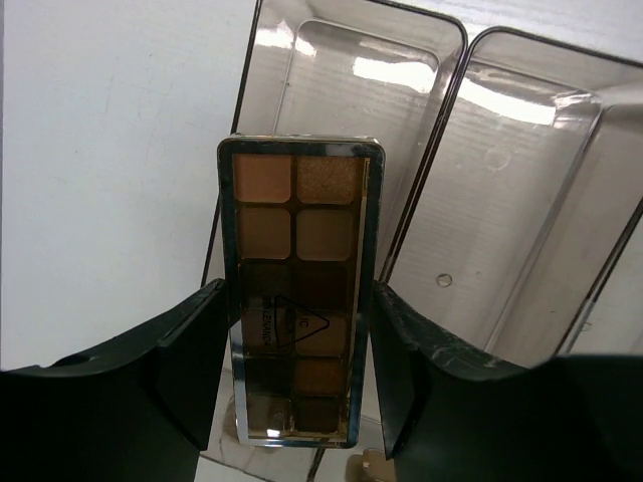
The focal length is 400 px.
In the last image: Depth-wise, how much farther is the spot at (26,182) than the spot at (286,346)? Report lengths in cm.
10.5
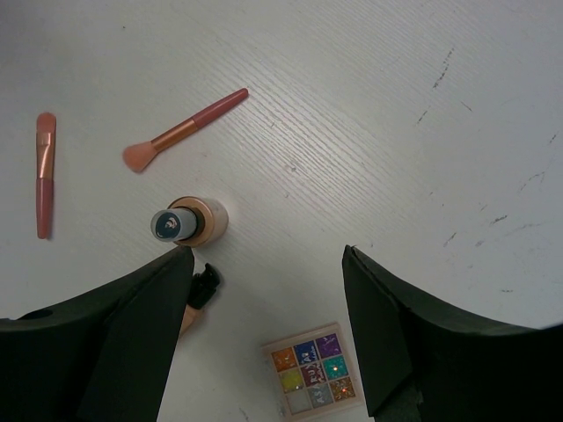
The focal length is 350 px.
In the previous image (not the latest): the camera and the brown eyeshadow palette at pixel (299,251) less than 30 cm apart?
Yes
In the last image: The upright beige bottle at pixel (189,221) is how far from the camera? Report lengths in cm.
20.9
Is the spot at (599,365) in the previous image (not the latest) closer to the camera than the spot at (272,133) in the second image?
Yes
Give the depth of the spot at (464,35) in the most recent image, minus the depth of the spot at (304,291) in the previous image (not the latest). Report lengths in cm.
14.1
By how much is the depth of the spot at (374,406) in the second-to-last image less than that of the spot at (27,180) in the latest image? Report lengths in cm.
3.9
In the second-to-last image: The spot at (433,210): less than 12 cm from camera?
No
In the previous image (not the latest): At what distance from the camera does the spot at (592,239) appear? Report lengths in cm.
20.4
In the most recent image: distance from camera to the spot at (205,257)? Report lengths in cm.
29.2
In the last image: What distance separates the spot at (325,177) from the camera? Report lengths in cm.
28.8
